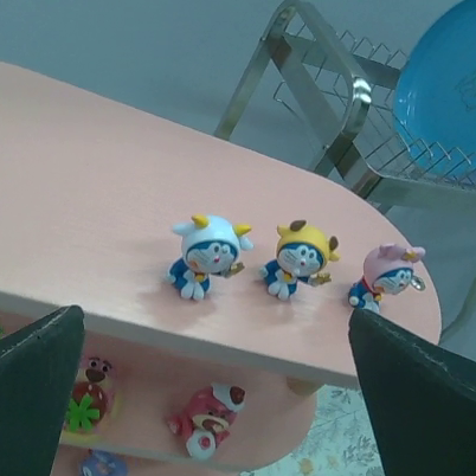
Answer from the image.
Query: If the camera had to dodge the pink bear toy seen at (91, 391), which way should it dodge, right or left?
Result: right
Query: Suppose each object is pasted where the other one was. Is the yellow-hooded figurine seen at (301, 258) now to the right or left of the white-hooded figurine seen at (208, 256)?
Result: left
Query: In a y-up frame laid over the photo, is the y component of the offset vector from the pink bear toy seen at (91, 391) toward the yellow-hooded figurine seen at (301, 258) positive or negative?
Result: positive
Query: If this image were rotated 180 degrees, on which side of the white-hooded figurine seen at (208, 256) would the pink bear toy seen at (91, 391) be, left or right?
Result: right
Query: Suppose the robot picks up the yellow-hooded figurine seen at (301, 258), then the red-and-white toy seen at (206, 415). Which way does its hand move between the picks, left or right?
Result: left
Query: Sweeping sideways from the photo's centre, which direction gets you to the pink-hooded figurine seen at (386, 276) before you hit the edge, right or left?
Result: right
